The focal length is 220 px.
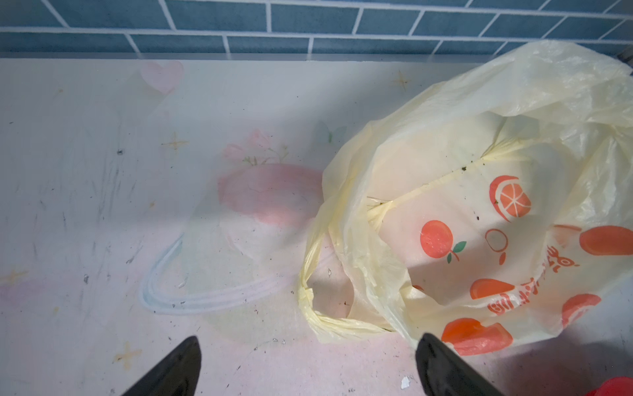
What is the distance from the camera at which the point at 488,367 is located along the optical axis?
25.5 cm

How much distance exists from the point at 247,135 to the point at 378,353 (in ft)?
0.93

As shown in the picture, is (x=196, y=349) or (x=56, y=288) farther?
(x=56, y=288)

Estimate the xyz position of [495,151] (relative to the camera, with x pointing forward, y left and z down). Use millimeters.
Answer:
(322, -267, -73)

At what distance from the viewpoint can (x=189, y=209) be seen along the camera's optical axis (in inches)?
9.92

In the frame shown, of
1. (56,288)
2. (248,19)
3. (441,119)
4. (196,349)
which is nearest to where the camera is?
(196,349)

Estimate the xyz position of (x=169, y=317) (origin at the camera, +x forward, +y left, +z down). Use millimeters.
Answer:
(227, 146, 108)

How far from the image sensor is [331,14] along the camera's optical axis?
0.942 feet

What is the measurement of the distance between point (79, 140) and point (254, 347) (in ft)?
0.97

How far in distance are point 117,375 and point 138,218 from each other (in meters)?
0.14

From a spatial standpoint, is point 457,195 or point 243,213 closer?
point 243,213

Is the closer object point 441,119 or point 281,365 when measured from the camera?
point 441,119

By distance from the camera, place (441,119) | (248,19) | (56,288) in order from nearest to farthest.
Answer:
(441,119) → (56,288) → (248,19)

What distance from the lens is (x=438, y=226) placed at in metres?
0.28

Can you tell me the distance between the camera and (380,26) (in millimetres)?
317

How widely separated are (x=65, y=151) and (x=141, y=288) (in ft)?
0.57

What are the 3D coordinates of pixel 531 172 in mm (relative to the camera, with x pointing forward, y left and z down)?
(323, -321, -45)

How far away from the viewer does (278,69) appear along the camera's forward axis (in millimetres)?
311

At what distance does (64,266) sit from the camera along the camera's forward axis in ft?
0.74

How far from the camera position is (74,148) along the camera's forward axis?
0.25m

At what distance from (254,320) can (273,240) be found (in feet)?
0.26

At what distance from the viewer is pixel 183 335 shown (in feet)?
0.74

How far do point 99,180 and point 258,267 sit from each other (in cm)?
20.0
